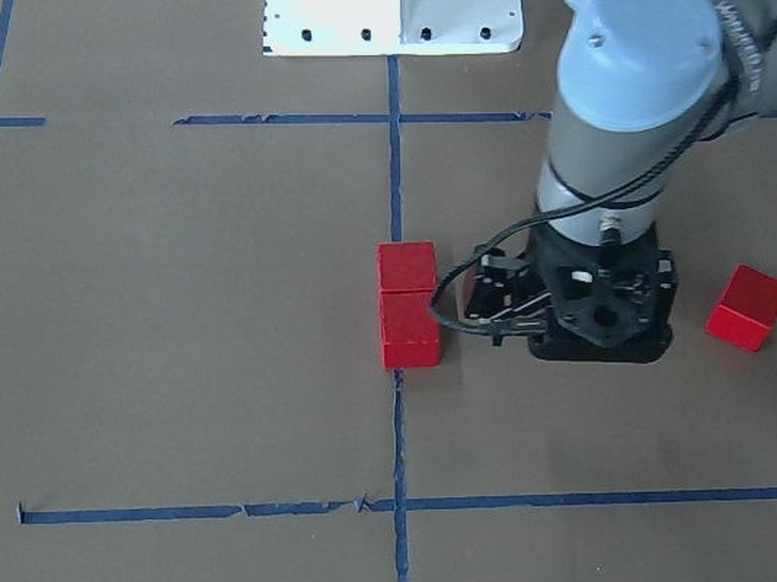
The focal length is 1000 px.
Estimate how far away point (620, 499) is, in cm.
84.5
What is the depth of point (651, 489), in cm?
84.9
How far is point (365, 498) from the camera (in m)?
0.838
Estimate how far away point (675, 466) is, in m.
0.859
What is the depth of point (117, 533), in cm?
81.5
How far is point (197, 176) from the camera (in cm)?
95.9
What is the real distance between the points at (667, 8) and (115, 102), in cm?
67.3
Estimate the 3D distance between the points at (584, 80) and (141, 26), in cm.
68.0
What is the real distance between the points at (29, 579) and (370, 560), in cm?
27.0
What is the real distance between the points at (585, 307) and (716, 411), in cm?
32.7
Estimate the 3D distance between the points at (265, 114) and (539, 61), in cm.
28.3
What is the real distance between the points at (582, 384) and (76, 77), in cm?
59.2
